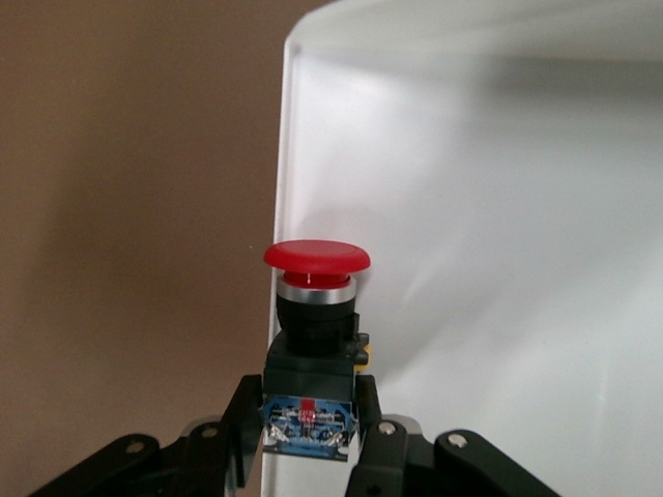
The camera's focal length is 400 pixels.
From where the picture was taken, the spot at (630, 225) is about 19.7 cm away.
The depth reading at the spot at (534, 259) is 20.5 cm.
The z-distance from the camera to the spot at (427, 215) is 20.9 cm.
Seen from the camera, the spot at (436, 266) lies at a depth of 21.2 cm.
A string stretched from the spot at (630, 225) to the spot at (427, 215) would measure 10.0 cm.
